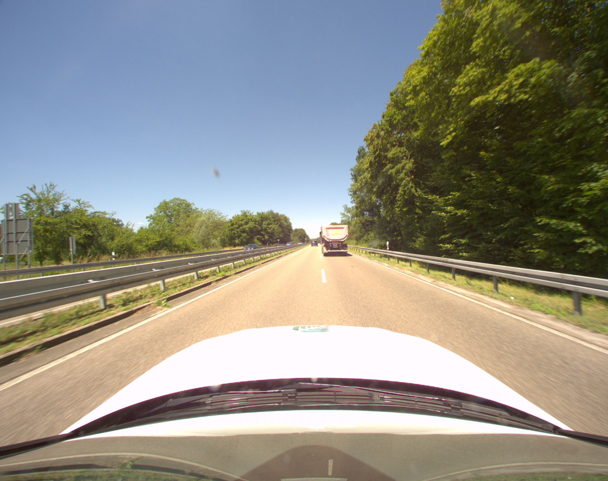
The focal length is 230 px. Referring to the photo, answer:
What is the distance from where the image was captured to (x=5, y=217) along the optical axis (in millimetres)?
13392

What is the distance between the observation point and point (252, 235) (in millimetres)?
59981

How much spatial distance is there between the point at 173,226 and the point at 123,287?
5800 centimetres

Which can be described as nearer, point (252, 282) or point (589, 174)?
point (589, 174)

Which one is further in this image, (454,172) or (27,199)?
(27,199)

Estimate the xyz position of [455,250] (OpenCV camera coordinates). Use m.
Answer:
(6.62, 0.50, 10.23)

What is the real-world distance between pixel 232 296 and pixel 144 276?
7.79 feet

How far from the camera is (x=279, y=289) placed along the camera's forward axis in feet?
24.6

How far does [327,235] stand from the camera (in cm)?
2125

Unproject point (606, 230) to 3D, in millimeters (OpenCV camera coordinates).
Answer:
(7213, -209, 5510)

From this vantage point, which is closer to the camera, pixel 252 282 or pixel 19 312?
pixel 19 312

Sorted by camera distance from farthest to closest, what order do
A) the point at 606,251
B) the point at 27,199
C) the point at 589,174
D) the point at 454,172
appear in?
the point at 27,199 > the point at 454,172 > the point at 606,251 > the point at 589,174

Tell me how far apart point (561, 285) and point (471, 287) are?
2.40 meters

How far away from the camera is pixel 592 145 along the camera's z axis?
17.6ft

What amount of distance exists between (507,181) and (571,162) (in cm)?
170

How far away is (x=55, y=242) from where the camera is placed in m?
19.0

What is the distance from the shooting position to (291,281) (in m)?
8.74

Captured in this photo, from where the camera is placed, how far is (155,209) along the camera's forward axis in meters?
70.8

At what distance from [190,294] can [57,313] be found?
2771mm

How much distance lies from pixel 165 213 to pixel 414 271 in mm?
74835

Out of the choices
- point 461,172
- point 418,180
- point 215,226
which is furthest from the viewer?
point 215,226

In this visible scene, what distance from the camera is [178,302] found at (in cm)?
594

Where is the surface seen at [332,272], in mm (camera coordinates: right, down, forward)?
(1230, 1613, 11329)
